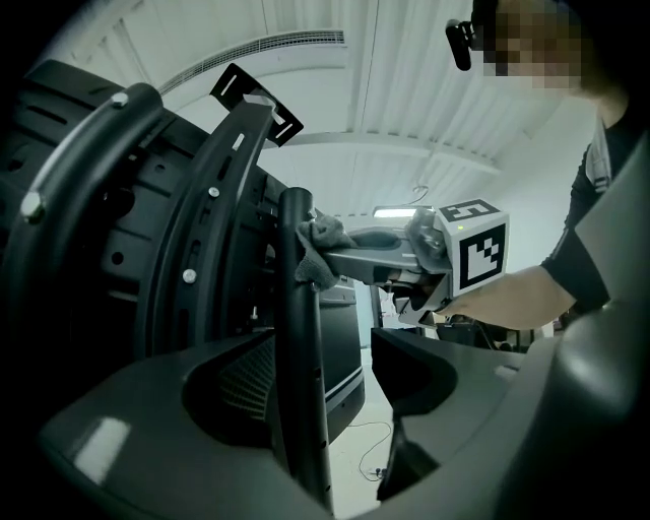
please estimate depth for the pole near (300, 335)
No need to be exact. approx. 142 mm
Given the cloth near (314, 265) and the spot at pixel (253, 180), return the one closer to the camera. the cloth near (314, 265)
From where this photo was taken, how far away is the spot at pixel (391, 338)? No need to be exact. approx. 70 mm
What's the z-distance of the spot at pixel (365, 236) from the camera? No need to be exact. approx. 194 mm
The spot at pixel (395, 127) is how far from the camera? No need to be exact. approx. 1219 mm
Find the real distance, not the image one, between the pole near (300, 335) and the cloth near (314, 265). No need to be exact. approx. 72 mm
